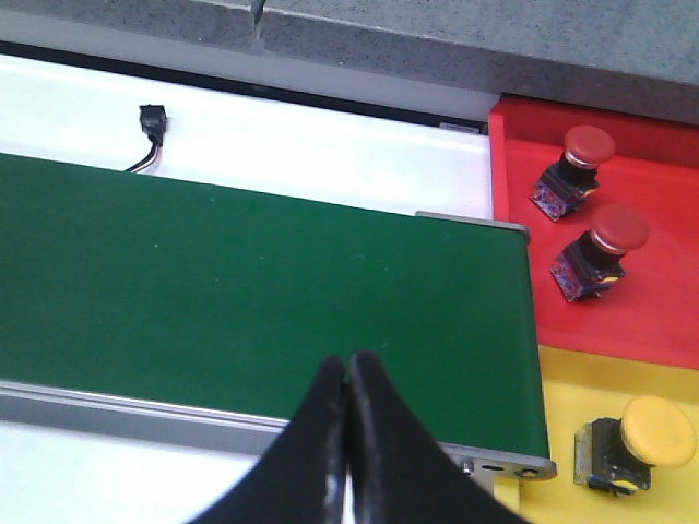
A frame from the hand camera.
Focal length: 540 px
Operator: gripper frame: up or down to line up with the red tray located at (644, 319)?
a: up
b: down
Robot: b
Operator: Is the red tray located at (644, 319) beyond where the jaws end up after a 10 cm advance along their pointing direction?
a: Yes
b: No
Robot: a
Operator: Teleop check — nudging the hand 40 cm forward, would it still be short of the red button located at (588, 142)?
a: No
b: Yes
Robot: a
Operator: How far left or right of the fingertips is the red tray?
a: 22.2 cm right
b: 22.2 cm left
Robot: a
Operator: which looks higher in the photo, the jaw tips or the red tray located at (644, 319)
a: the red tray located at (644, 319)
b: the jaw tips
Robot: a
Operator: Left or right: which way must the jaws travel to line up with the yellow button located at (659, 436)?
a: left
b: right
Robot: b
